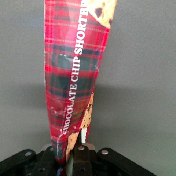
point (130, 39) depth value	0.17 m
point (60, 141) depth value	0.10 m
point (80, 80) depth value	0.09 m
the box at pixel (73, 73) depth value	0.08 m
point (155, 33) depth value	0.17 m
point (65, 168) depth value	0.11 m
